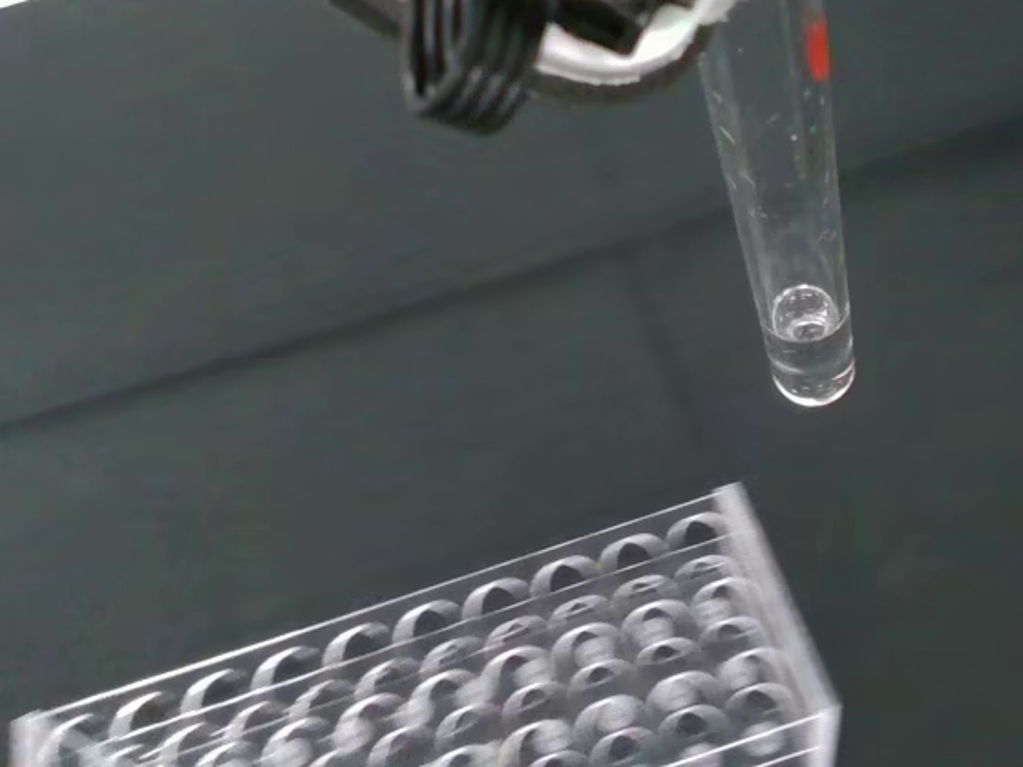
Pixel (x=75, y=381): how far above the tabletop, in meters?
0.000m
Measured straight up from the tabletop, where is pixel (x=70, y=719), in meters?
0.053m
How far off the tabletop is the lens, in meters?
0.416m
